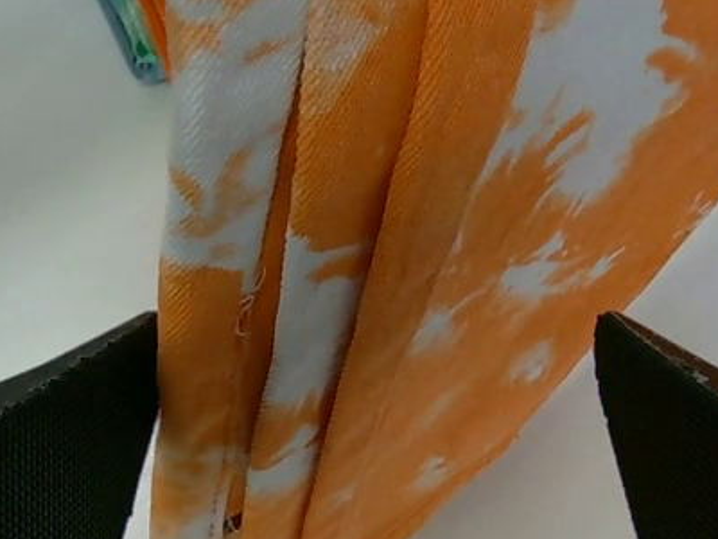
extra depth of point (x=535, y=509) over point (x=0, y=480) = 289 millimetres
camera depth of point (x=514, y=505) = 381 millimetres
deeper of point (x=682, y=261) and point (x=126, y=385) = point (x=682, y=261)
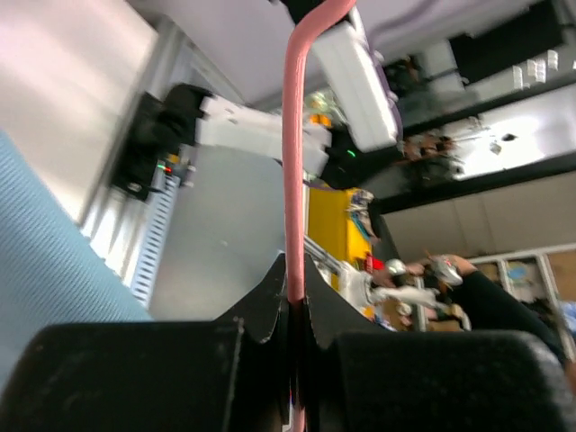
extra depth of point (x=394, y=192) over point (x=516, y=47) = 4477 millimetres
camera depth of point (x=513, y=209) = 4551 millimetres
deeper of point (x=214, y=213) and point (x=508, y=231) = point (x=508, y=231)
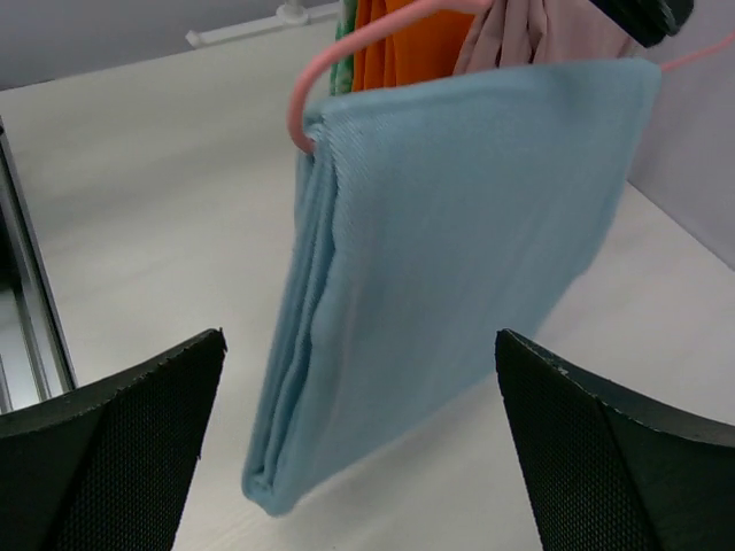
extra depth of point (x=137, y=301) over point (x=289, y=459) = 222 millimetres
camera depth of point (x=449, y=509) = 372 millimetres
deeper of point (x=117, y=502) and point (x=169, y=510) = point (x=169, y=510)
